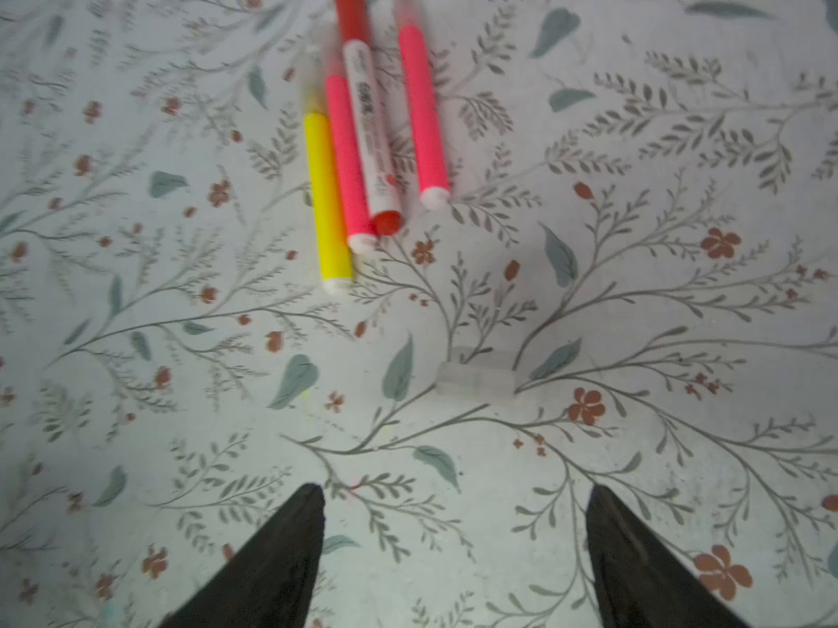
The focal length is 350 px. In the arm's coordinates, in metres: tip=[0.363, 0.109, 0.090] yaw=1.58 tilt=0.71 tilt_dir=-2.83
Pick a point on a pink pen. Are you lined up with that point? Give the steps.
Pink pen: pixel (432, 173)
Going straight down, the gripper lands at: (490, 453)
Offset right in the picture ≈ -0.024 m
Offset up in the picture ≈ 0.127 m
Picture right, in the arm's axes = (cos(yaw), sin(yaw)) = (cos(1.58), sin(1.58)) = (-0.009, 1.000)
Picture up, in the arm's axes = (-sin(yaw), cos(yaw)) = (-1.000, -0.009)
Move = offset right * picture right + offset up * picture up = -0.024 * (-0.009, 1.000) + 0.127 * (-1.000, -0.009) = (-0.127, -0.025) m
New position = tip + move = (0.363, 0.109) + (-0.127, -0.025) = (0.236, 0.084) m
Distance to move = sqrt((-0.127)^2 + (-0.025)^2) = 0.129 m
Lined up (within 0.02 m)? 0.129 >= 0.02, so no
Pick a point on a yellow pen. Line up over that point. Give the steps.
Yellow pen: pixel (331, 232)
Going straight down, the gripper lands at: (490, 453)
Offset right in the picture ≈ -0.080 m
Offset up in the picture ≈ 0.104 m
Picture right, in the arm's axes = (cos(yaw), sin(yaw)) = (cos(1.58), sin(1.58)) = (-0.009, 1.000)
Picture up, in the arm's axes = (-sin(yaw), cos(yaw)) = (-1.000, -0.009)
Move = offset right * picture right + offset up * picture up = -0.080 * (-0.009, 1.000) + 0.104 * (-1.000, -0.009) = (-0.103, -0.081) m
New position = tip + move = (0.363, 0.109) + (-0.103, -0.081) = (0.260, 0.028) m
Distance to move = sqrt((-0.103)^2 + (-0.081)^2) = 0.131 m
Lined up already (within 0.02 m)? 0.131 >= 0.02, so no
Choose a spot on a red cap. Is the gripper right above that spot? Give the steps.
Red cap: pixel (359, 22)
Going straight down, the gripper lands at: (490, 453)
Offset right in the picture ≈ -0.068 m
Offset up in the picture ≈ 0.221 m
Picture right, in the arm's axes = (cos(yaw), sin(yaw)) = (cos(1.58), sin(1.58)) = (-0.009, 1.000)
Picture up, in the arm's axes = (-sin(yaw), cos(yaw)) = (-1.000, -0.009)
Move = offset right * picture right + offset up * picture up = -0.068 * (-0.009, 1.000) + 0.221 * (-1.000, -0.009) = (-0.220, -0.070) m
New position = tip + move = (0.363, 0.109) + (-0.220, -0.070) = (0.143, 0.039) m
Distance to move = sqrt((-0.220)^2 + (-0.070)^2) = 0.231 m
Lined up (within 0.02 m)? 0.231 >= 0.02, so no
